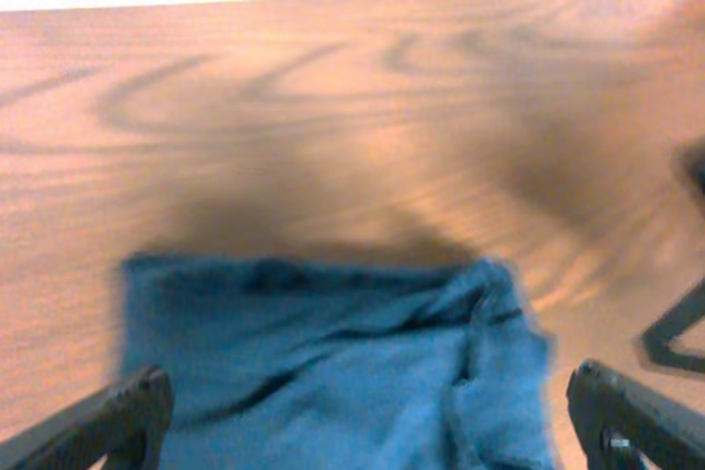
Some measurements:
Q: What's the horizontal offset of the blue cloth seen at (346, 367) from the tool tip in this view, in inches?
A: 0.6 to the left
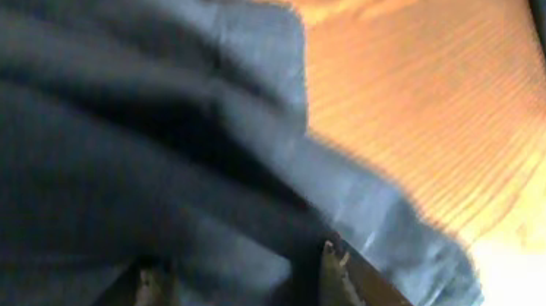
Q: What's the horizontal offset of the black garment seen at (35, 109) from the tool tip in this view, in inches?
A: 2.4 to the left
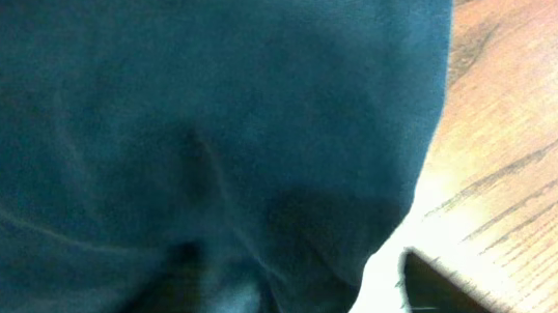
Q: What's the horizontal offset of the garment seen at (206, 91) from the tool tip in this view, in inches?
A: 1.3 to the left
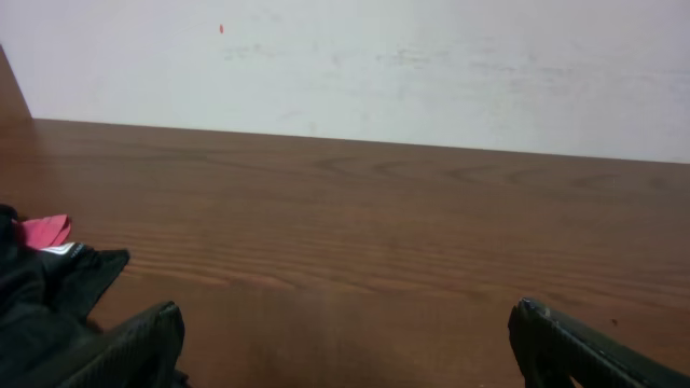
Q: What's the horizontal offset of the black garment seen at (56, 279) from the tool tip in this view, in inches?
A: 9.8 to the left
